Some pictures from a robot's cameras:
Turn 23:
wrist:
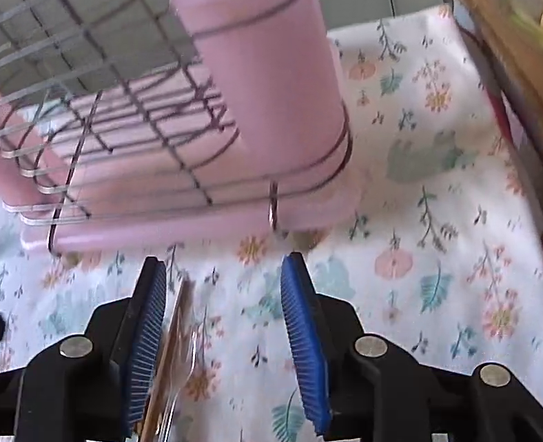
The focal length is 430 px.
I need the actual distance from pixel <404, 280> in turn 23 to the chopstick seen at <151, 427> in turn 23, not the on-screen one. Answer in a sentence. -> My estimate is 16.8 centimeters.
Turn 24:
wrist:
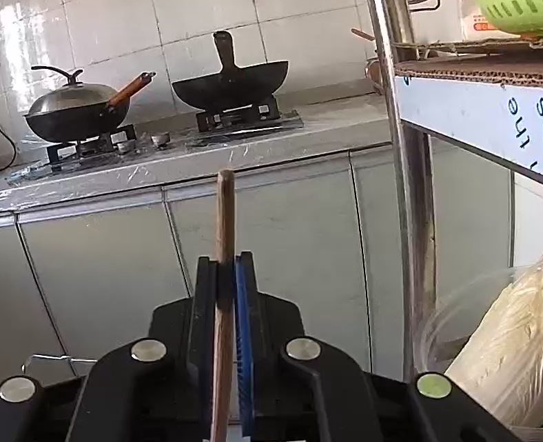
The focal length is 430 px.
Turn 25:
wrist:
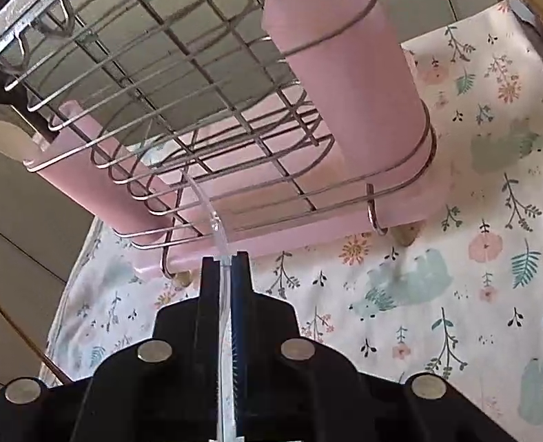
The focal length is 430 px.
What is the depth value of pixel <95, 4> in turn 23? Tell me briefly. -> Depth: 78.9 centimeters.
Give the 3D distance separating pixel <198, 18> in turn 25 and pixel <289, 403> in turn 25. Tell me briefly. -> About 93.3 centimeters, straight-line.
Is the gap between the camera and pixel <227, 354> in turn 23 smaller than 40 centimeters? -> Yes
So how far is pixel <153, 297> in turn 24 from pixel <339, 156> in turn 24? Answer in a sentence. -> They're about 52.3 centimeters apart.
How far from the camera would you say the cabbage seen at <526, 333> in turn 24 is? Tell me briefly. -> About 31.4 centimeters.
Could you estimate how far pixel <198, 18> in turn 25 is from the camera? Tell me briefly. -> Estimated at 85.8 centimeters.
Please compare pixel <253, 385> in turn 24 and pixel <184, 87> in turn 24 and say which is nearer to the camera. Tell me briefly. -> Pixel <253, 385> in turn 24, I think.
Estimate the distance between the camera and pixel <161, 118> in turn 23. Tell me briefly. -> Depth: 30.5 centimeters.
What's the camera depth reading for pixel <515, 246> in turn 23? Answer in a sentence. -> Pixel <515, 246> in turn 23 sits about 21.4 centimeters away.
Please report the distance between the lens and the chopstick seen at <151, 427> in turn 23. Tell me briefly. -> 22.3 centimeters or so.
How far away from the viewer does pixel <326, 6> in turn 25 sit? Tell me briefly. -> Looks like 16.9 centimeters.
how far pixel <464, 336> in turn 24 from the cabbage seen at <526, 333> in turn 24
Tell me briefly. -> roughly 8.9 centimeters
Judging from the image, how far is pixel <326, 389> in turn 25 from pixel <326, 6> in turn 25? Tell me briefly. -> Just about 15.8 centimeters.
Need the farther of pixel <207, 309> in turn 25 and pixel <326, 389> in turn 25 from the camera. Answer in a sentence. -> Pixel <207, 309> in turn 25 is further away.
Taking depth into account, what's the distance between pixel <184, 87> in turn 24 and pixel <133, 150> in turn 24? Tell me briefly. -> Looks like 21.1 centimeters.
